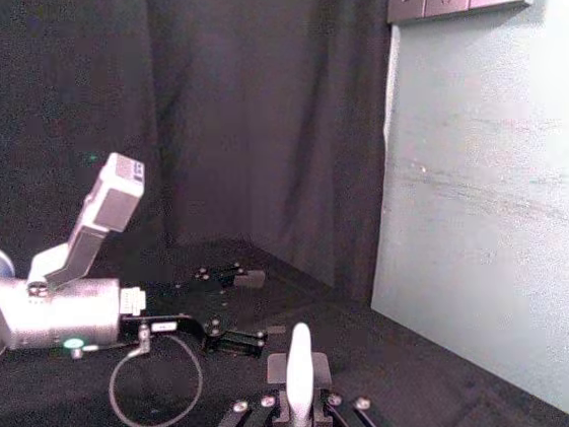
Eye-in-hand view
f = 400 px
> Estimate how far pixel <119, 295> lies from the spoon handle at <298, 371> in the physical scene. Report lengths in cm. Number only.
26.3
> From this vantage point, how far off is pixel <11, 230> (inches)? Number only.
27.1
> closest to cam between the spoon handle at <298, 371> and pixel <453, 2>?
spoon handle at <298, 371>
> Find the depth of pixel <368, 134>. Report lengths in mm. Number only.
892
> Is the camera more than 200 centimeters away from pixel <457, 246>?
Nope.
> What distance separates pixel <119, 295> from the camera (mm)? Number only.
351
